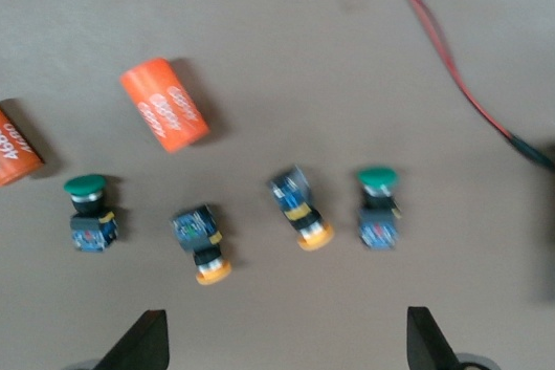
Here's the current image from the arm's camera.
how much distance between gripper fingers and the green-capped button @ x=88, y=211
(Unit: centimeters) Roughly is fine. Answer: About 35 cm straight-line.
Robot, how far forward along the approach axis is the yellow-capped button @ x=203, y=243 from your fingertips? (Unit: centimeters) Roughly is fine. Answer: Close to 26 cm.
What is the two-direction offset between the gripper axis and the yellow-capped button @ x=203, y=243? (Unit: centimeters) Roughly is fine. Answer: It's 11 cm to the left and 4 cm down in the gripper's frame.
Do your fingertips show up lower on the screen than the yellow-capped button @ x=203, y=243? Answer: Yes.
